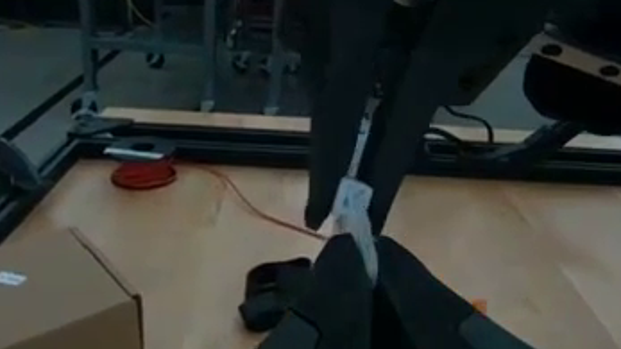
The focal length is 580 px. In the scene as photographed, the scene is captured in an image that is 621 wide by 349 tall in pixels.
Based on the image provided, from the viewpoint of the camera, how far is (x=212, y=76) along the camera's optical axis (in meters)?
2.927

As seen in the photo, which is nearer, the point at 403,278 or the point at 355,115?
the point at 403,278

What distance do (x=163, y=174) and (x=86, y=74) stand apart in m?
2.498

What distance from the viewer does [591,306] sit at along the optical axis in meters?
0.446

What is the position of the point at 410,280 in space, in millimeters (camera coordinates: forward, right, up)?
(84, 15, -15)

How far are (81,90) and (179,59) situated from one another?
80.4cm

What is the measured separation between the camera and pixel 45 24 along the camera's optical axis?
4.543 m

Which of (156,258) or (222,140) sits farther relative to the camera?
(222,140)

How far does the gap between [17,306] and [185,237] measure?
18.9 cm

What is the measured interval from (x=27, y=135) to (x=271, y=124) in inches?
88.43

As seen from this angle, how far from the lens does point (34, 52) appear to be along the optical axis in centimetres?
395.1

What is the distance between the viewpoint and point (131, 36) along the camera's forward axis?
10.654 ft

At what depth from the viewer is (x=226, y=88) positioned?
323.0 cm

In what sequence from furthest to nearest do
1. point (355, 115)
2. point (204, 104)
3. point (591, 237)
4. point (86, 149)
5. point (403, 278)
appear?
point (204, 104), point (86, 149), point (591, 237), point (355, 115), point (403, 278)

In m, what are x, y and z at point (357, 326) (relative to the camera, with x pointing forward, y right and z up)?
(0.070, 0.006, -0.018)

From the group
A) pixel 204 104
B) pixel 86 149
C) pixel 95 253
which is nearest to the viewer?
pixel 95 253

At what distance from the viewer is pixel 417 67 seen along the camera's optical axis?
159 mm

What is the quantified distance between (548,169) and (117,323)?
19.91 inches

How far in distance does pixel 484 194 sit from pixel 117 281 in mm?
406

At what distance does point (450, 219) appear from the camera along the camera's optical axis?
1.845 feet

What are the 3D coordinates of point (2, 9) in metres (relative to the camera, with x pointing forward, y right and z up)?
(4.459, -2.383, 1.276)

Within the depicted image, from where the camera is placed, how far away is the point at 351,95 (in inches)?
6.11

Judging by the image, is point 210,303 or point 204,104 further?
point 204,104
